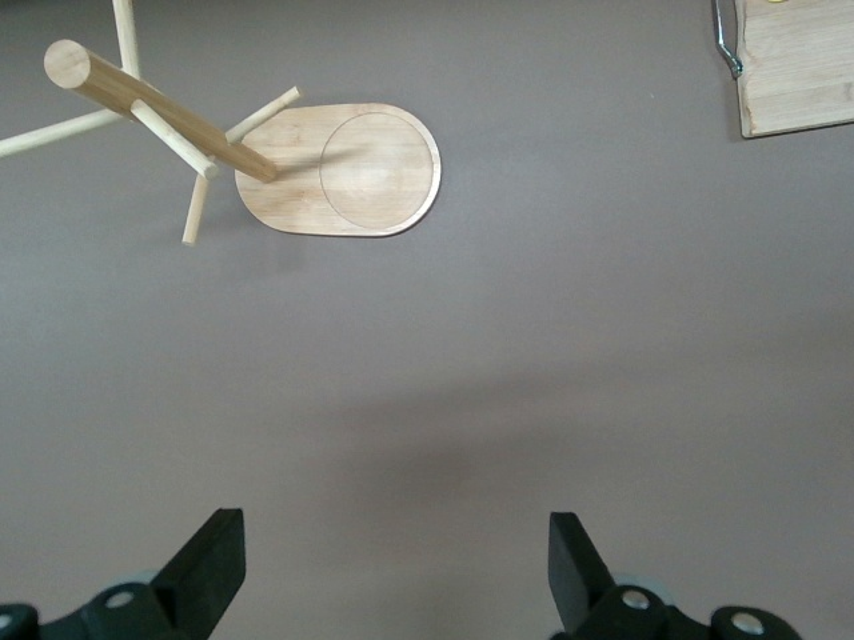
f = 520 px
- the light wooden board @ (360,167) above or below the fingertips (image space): above
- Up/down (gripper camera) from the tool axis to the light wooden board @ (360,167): up
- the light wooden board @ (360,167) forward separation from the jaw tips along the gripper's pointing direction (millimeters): 394
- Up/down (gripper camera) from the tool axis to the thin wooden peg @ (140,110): up
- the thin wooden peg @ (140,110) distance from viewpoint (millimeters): 297
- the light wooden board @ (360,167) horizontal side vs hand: left
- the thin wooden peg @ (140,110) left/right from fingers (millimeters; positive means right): -158
